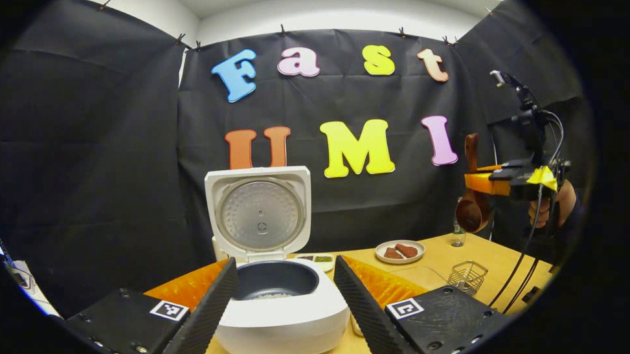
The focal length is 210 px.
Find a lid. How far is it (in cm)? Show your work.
Pixel: (258, 198)
Edges: (210, 218), (310, 210)
Size in pixels = sqrt((310 - 210)^2 + (218 - 210)^2) = 100 px
Real size ≈ 22.1 cm
Distance from the camera = focal length * real size / size in pixels = 210 * 22.1 / 100 = 46.4 cm
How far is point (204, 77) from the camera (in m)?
1.00
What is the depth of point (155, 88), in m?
0.78
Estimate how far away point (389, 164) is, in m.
0.90
